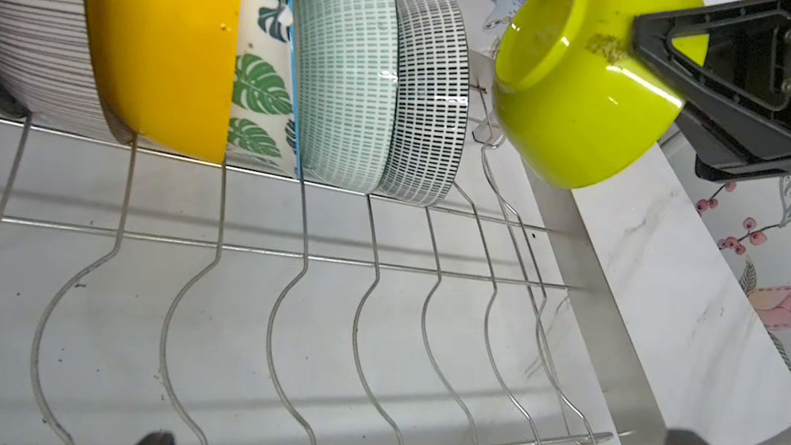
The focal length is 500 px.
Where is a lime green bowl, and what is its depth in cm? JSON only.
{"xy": [585, 105], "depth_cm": 21.6}
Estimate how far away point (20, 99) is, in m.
0.181
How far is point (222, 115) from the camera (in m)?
0.193
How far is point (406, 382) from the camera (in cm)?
26.5
